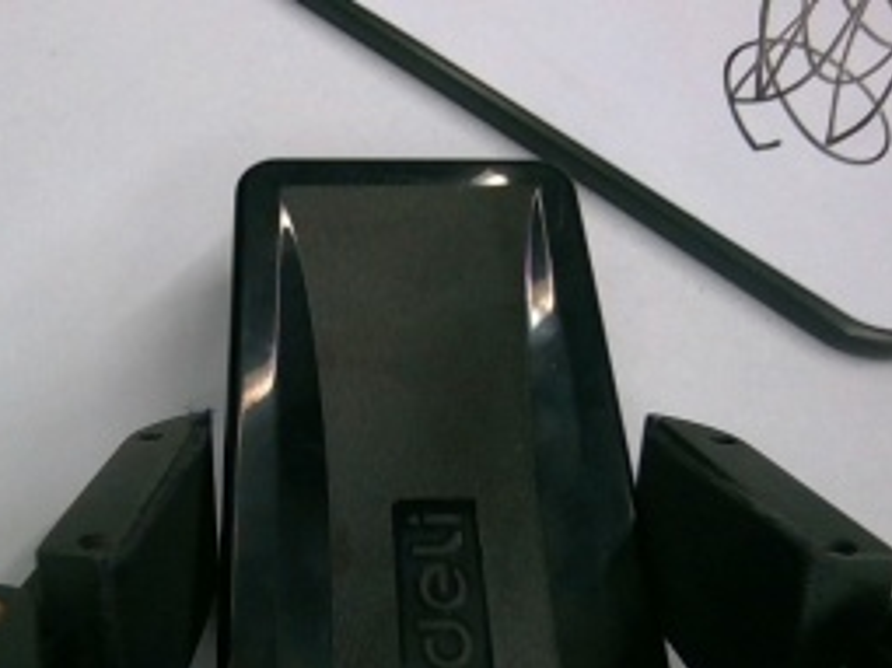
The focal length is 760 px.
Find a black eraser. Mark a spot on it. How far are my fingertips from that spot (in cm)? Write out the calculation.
Where the fingertips would meet: pixel (425, 470), depth ≈ 11.4 cm
Black eraser: pixel (425, 526), depth ≈ 8.0 cm
Ahead = object depth - fingertip depth = 8.0 - 11.4 = -3.4 cm
Right of the fingertips ≈ -0.3 cm
Down from the fingertips ≈ 0.4 cm
Straight-line distance = sqrt(ahead^2 + right^2 + down^2) = sqrt((-3.4)^2 + (-0.3)^2 + 0.4^2) = 3.4 cm
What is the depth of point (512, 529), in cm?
8.0
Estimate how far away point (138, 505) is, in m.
0.07
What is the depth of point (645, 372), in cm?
13.2
